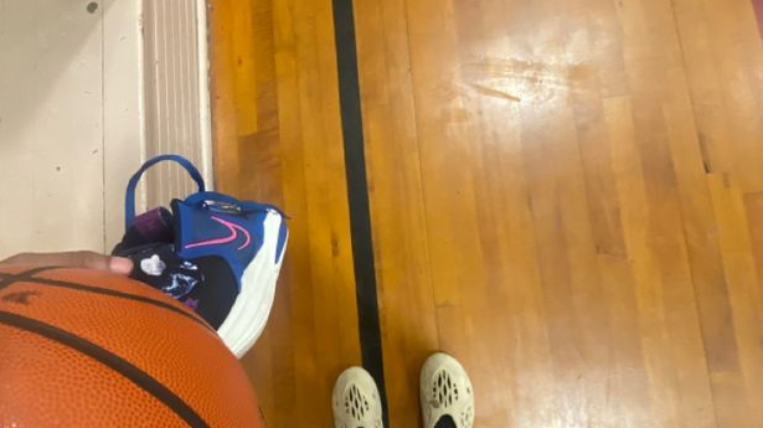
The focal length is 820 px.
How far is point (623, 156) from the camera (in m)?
1.09
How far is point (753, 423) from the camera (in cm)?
97.5
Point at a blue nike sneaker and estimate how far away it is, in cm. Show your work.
Position in the image: (210, 254)
Opposite edges: (130, 182), (269, 309)
Size in pixels = sqrt((269 - 130)**2 + (309 - 182)**2) = 188 px
True size ~ 21.5 cm
Distance = focal length * true size / size in pixels = 820 * 21.5 / 188 = 93.8 cm
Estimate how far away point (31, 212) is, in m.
1.02
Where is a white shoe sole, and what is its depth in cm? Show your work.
Position in the image: (256, 292)
Opposite edges: (235, 354), (279, 212)
Size in pixels = sqrt((279 - 235)**2 + (354 - 212)**2) = 149 px
True size ~ 17.8 cm
Distance = focal length * true size / size in pixels = 820 * 17.8 / 149 = 98.0 cm
